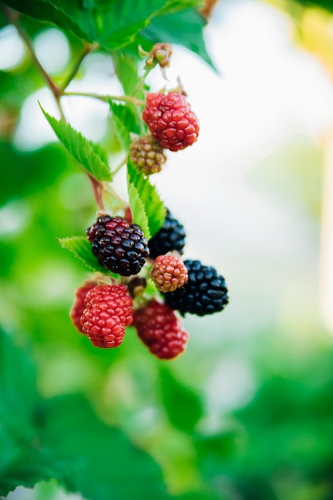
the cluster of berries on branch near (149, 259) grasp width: 5 centimeters
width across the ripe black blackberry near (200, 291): 2 centimeters
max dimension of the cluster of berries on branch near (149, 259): 10 centimeters
